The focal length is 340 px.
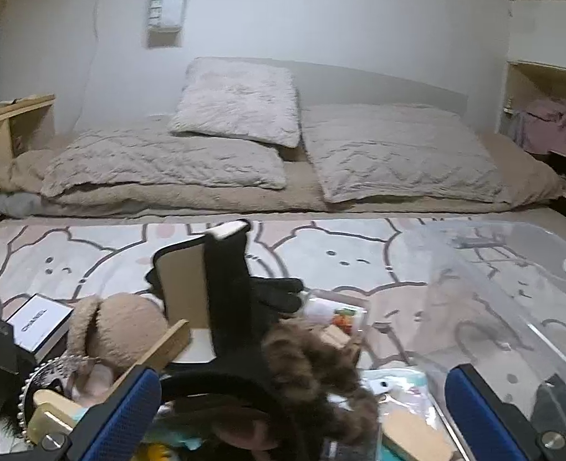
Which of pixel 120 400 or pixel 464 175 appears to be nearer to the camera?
pixel 120 400

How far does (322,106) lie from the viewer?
45.11 inches

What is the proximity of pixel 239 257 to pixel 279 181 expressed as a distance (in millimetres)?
577

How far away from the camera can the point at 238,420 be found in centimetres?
26.4

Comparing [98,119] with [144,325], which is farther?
[98,119]

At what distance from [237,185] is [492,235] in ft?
2.065

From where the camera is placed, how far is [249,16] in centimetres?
105.0

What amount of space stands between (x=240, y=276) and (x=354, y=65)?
113.2cm

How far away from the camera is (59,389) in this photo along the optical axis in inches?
12.22

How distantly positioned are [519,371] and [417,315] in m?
0.309

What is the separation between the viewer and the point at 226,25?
1.052 meters

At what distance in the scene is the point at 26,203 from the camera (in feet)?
2.396

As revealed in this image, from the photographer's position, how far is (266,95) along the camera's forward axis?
99.8cm

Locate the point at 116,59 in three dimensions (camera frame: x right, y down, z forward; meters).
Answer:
(-0.605, -0.639, 1.026)

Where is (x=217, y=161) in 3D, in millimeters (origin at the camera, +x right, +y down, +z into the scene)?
(-174, -184, 888)

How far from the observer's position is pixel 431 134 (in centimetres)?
106.4

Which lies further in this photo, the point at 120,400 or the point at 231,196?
the point at 231,196

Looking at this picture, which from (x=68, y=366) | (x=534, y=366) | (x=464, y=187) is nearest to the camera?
(x=534, y=366)

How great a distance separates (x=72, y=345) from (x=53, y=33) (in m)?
1.225

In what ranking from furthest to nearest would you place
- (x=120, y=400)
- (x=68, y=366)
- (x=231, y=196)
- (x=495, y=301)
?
(x=231, y=196), (x=68, y=366), (x=495, y=301), (x=120, y=400)

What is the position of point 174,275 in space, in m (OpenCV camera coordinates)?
(-0.153, 0.060, 0.461)

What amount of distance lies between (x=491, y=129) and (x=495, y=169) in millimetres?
556

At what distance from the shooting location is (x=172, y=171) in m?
0.841
